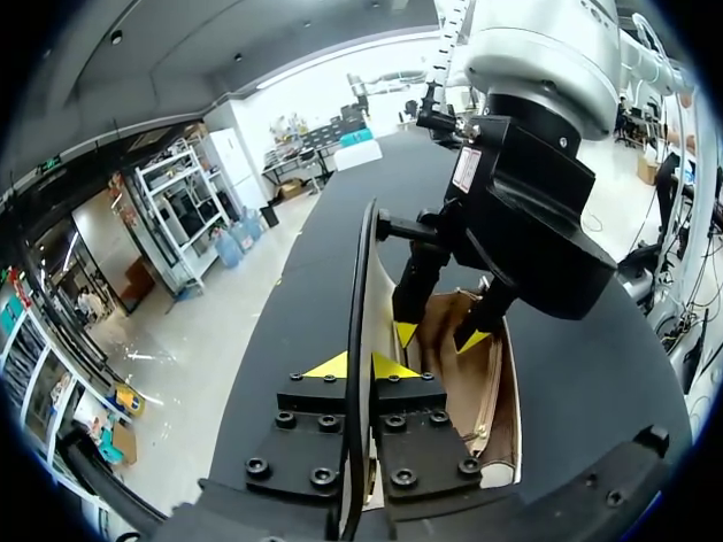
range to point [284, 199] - 204.0 in.
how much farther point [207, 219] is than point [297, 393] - 130.4 in.
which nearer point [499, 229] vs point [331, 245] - Point [499, 229].
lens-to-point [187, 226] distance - 118.0 in.
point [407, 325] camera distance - 8.8 in.
